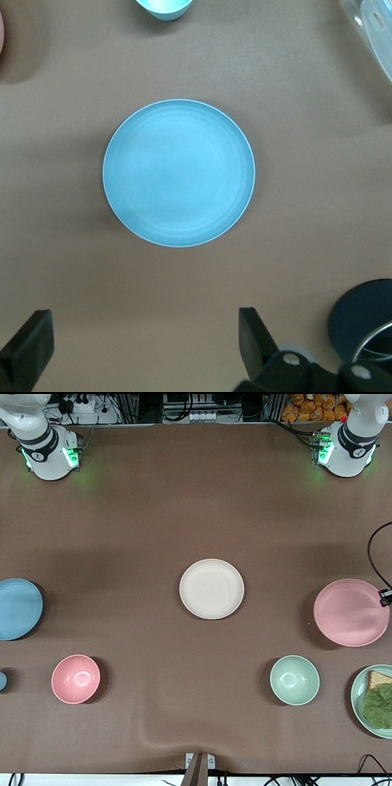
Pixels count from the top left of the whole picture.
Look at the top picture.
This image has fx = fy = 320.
[INFO] width across the light blue flat plate located at (179, 172): 20.6 centimeters
